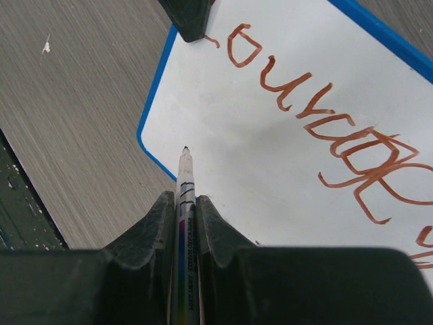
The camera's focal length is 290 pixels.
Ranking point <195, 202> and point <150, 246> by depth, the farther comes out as point <195, 202>.
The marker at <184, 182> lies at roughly 15.5 centimetres from the camera.
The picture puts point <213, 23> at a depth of 17.4 centimetres.
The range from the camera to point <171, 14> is 17.5 centimetres.
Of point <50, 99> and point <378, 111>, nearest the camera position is point <378, 111>.
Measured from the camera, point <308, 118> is 17.7 centimetres away.
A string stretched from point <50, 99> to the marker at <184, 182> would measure 25.2 centimetres.
